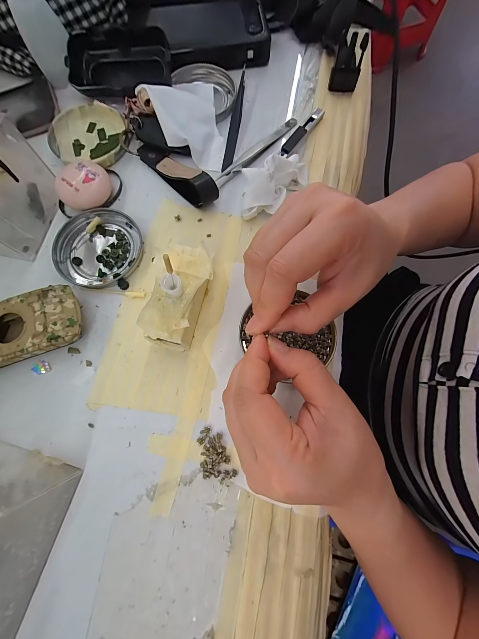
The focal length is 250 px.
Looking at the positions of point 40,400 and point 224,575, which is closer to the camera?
point 224,575

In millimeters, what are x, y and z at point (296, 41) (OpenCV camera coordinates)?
(70, -342, 311)

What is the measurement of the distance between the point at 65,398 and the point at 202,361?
0.115 m

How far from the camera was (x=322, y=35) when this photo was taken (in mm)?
289

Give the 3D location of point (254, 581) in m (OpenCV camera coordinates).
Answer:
(0.010, 0.179, 0.165)

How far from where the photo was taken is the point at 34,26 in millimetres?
250

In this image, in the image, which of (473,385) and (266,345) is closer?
(266,345)

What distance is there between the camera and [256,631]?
15.7 centimetres

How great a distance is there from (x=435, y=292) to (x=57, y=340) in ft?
1.274

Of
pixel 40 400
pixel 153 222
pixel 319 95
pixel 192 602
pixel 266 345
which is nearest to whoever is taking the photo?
pixel 266 345

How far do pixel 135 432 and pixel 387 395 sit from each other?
262 mm

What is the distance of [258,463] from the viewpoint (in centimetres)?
12.2

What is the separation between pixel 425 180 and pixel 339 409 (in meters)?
0.257

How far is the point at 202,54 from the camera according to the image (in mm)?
279

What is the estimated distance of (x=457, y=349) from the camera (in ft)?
0.607

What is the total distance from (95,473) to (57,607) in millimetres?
85

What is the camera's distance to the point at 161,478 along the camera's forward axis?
188mm

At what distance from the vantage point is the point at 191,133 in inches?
9.95

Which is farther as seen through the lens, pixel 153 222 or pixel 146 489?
pixel 153 222

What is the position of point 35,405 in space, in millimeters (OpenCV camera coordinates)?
(-166, 70, 200)

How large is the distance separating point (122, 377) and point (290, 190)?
9.48 inches

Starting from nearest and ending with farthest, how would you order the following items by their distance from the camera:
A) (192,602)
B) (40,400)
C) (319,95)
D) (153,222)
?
(192,602)
(40,400)
(153,222)
(319,95)

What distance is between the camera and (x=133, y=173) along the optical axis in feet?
0.851
